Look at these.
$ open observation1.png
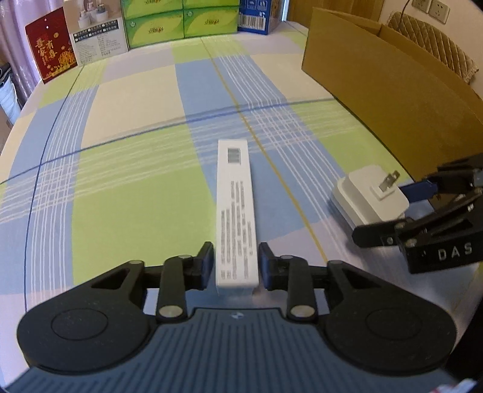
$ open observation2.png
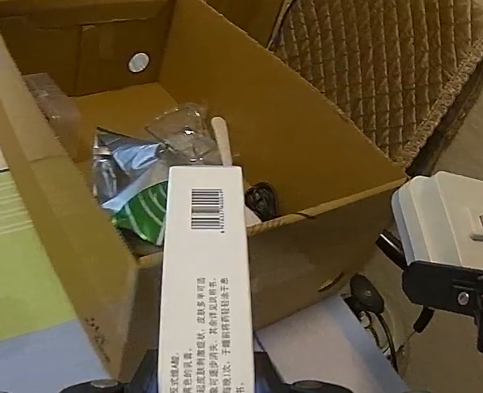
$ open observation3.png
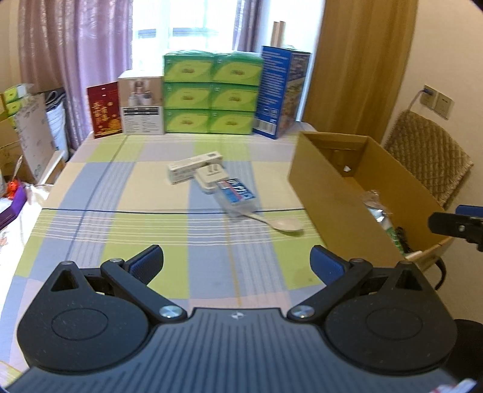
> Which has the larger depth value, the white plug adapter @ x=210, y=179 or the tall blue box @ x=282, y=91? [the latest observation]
The tall blue box
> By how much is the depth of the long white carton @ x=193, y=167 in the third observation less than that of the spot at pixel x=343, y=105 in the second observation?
42.3 centimetres
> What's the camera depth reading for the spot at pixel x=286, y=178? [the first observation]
22.2 centimetres
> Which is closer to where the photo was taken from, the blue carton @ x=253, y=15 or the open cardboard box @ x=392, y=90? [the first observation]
The open cardboard box
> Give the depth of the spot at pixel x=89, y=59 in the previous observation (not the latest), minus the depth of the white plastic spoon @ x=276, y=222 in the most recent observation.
8.8 centimetres
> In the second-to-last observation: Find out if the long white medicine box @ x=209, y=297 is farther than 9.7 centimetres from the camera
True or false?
True
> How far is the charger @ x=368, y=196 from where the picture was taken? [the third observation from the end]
15.6 centimetres
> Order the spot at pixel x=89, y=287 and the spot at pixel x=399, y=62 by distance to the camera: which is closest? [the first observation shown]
The spot at pixel x=89, y=287
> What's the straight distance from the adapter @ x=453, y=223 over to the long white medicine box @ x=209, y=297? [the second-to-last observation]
12.8 centimetres
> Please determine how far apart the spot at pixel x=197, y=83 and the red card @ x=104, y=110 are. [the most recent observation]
28.0 centimetres
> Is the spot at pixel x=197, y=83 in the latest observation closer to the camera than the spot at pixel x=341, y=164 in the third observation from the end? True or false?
False
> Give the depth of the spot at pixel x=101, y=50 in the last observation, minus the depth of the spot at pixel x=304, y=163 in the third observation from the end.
82.8 centimetres
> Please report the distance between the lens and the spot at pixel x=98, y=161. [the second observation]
38.5 centimetres
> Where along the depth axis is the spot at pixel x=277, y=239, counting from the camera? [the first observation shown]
18.5 centimetres
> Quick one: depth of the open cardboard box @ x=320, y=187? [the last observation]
38.8 centimetres
